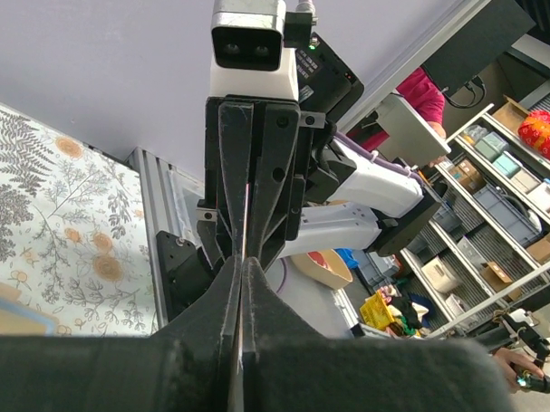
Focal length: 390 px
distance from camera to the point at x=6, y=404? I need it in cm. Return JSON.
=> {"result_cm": 2.8}
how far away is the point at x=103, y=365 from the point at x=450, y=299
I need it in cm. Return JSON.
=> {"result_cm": 422.8}
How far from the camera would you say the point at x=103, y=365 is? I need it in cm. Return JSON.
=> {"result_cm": 3.0}
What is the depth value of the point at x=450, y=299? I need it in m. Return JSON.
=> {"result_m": 3.807}
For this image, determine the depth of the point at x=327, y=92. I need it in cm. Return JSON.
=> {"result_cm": 31.6}
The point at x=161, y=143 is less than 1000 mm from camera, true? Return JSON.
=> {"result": true}
